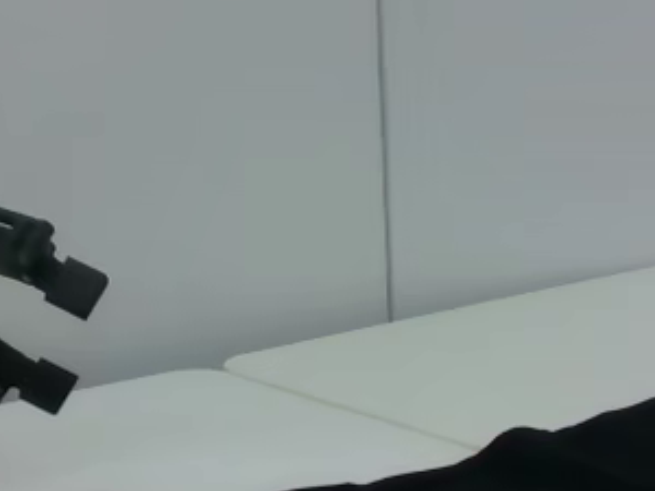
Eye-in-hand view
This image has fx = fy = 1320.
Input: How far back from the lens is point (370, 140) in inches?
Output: 41.8 in.
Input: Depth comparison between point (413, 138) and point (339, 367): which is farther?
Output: Point (413, 138).
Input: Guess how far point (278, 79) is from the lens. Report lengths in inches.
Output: 39.8 in.
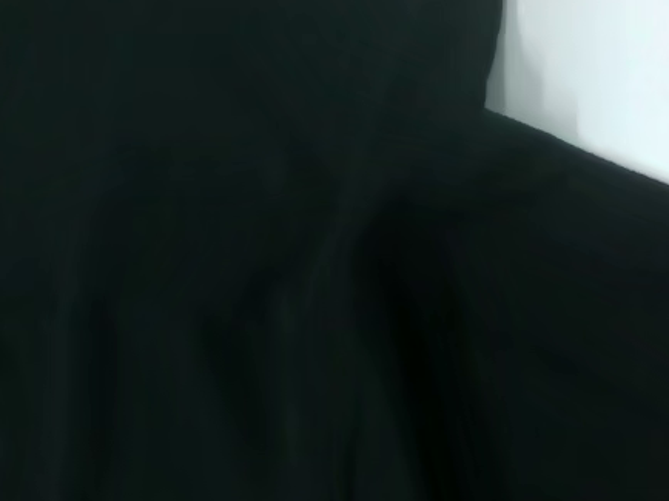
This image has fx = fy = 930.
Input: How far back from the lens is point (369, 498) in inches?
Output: 8.9 in.
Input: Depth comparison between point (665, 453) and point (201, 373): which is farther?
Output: Point (201, 373).
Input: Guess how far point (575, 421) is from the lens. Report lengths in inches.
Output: 8.3 in.
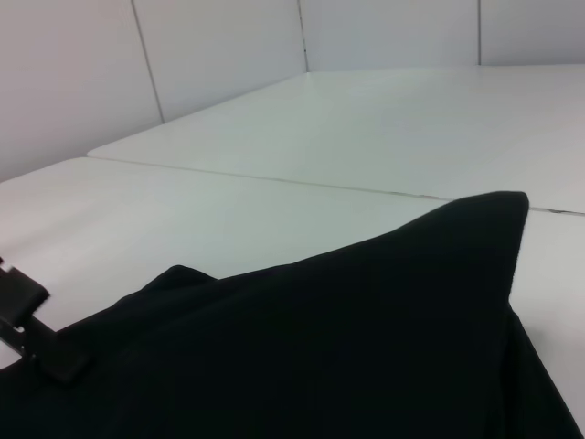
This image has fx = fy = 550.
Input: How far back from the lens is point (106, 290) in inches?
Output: 17.2 in.
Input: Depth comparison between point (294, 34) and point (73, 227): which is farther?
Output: Point (294, 34).
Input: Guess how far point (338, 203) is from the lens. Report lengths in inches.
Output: 21.0 in.
